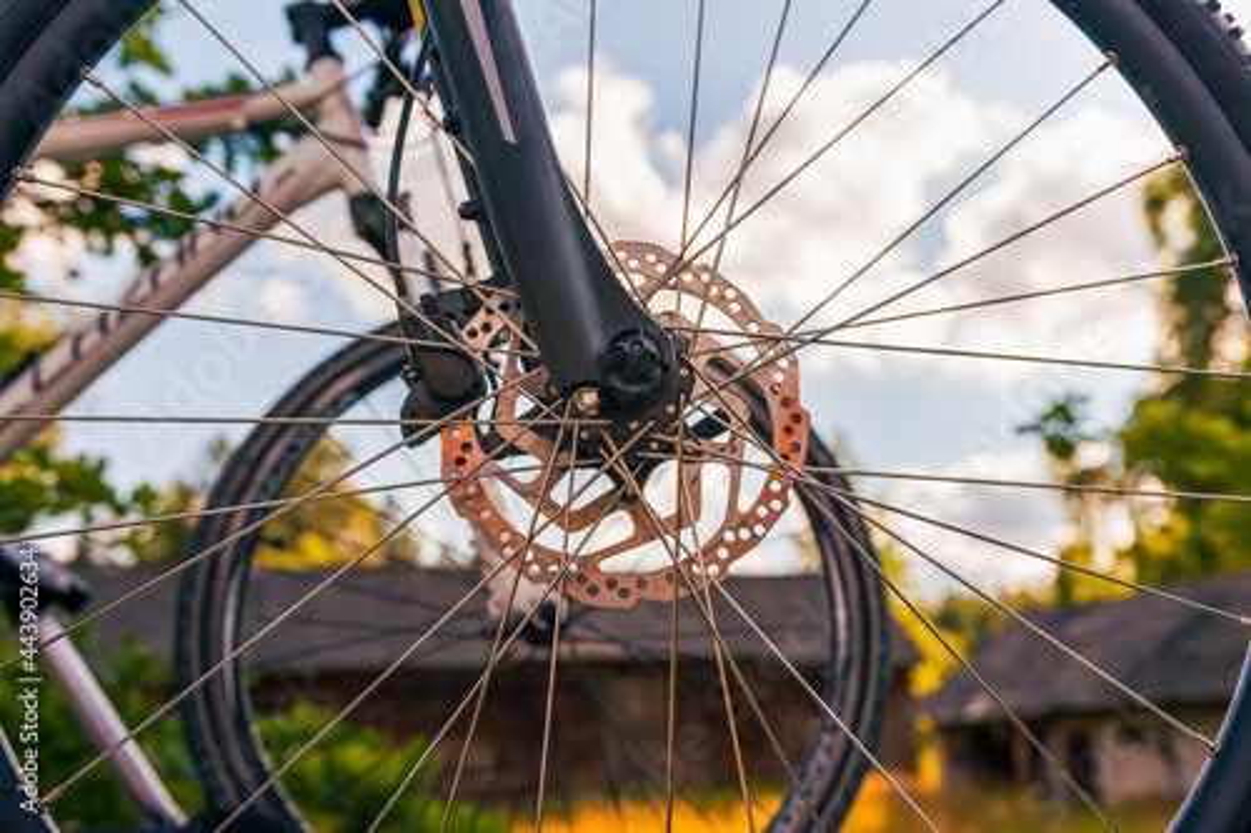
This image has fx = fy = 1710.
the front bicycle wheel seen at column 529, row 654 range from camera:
155 cm.
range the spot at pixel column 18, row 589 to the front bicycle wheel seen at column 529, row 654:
44 cm.
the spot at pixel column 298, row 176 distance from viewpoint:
157 cm.
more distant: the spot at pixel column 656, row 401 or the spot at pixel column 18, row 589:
The spot at pixel column 18, row 589.
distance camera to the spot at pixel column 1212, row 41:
116 cm.
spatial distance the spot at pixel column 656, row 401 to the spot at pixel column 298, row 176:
53 cm.
